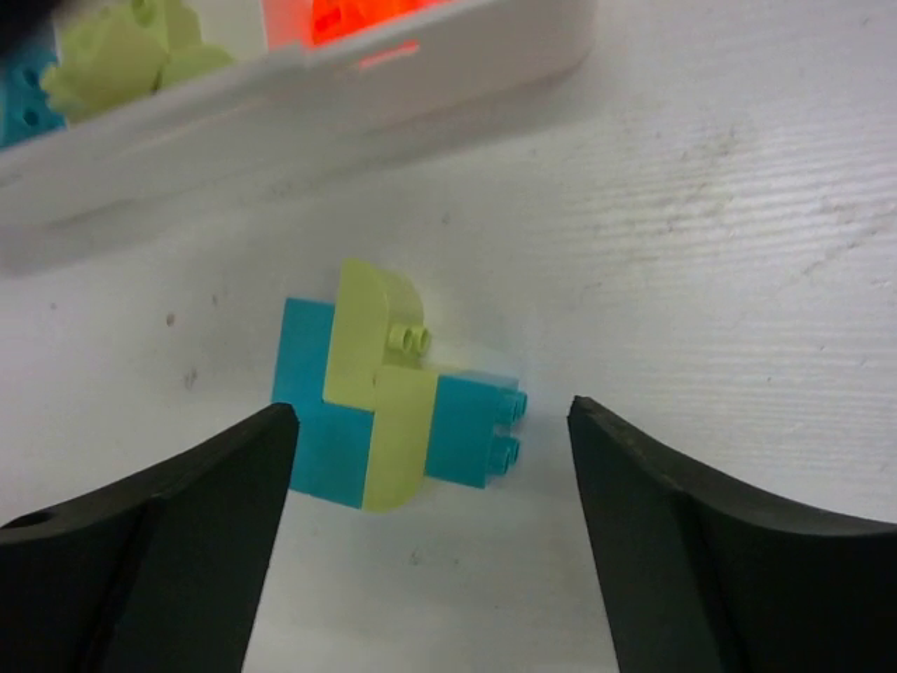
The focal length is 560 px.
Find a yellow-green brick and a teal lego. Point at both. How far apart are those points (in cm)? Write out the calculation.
Yellow-green brick: at (379, 318), depth ~ 17.3 cm
Teal lego: at (474, 449), depth ~ 16.4 cm
Offset across the image ~ 4.9 cm
Depth offset = 17.3 - 16.4 = 0.9 cm
Distance = sqrt(offset across the image**2 + depth offset**2) = sqrt(4.9**2 + 0.9**2) = 5.0 cm
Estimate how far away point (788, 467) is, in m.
0.167
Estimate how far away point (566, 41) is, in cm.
16.4
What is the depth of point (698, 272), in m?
0.175
